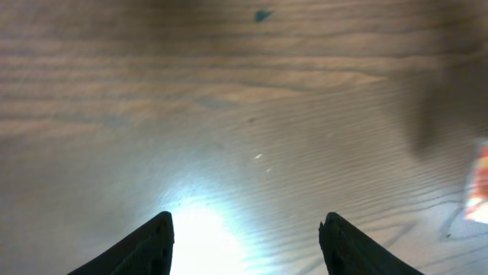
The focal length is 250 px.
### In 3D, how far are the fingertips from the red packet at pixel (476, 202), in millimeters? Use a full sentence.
The distance from the fingertips to the red packet at pixel (476, 202) is 389 mm.

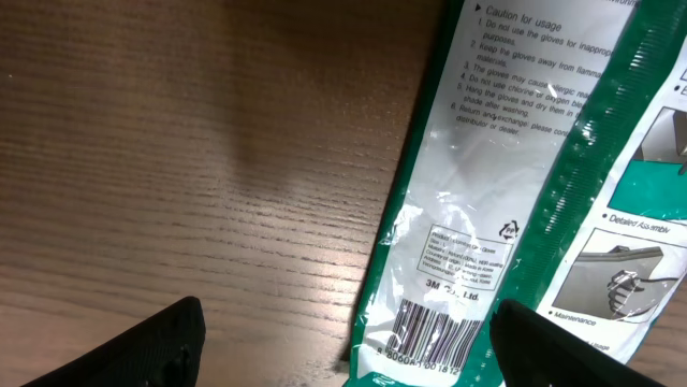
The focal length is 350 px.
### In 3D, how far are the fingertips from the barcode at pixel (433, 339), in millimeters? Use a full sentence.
The distance from the fingertips to the barcode at pixel (433, 339) is 75 mm.

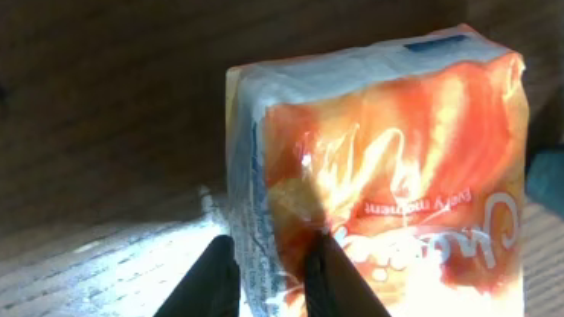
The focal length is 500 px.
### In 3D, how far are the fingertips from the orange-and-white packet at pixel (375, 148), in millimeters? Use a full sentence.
The distance from the fingertips to the orange-and-white packet at pixel (375, 148) is 33 mm.

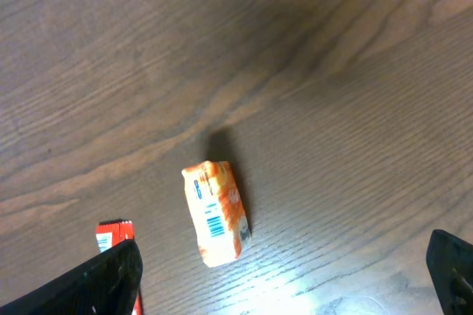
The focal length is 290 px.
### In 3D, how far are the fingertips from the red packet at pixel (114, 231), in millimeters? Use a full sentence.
The distance from the fingertips to the red packet at pixel (114, 231) is 233 mm.

